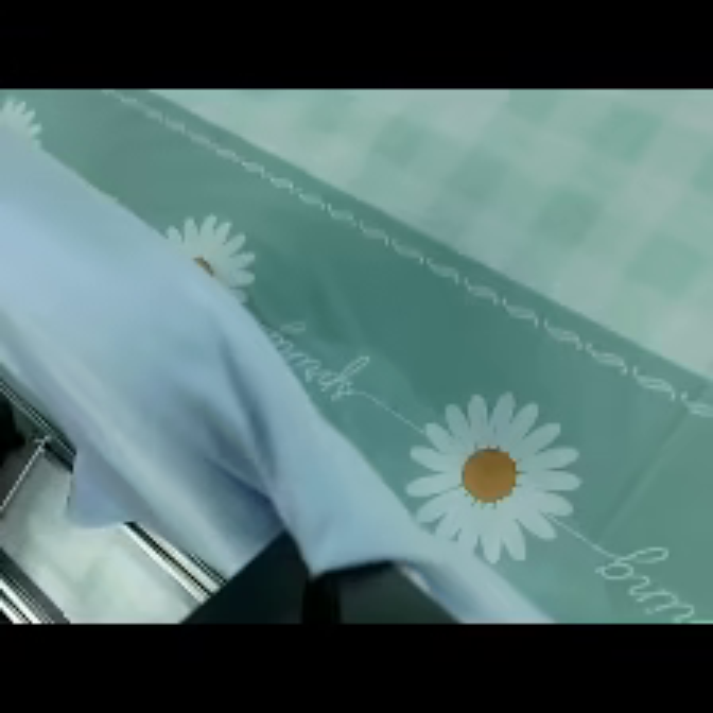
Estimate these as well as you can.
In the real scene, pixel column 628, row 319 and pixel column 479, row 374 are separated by 4 in, point to point.
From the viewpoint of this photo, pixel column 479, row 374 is 21 in away.
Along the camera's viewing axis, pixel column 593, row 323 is 20 in out.
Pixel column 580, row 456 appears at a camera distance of 20 in.
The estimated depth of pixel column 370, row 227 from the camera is 23 in.
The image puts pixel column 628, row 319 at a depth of 20 in.
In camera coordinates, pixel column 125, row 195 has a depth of 27 in.
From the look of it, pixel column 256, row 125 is 26 in from the camera.
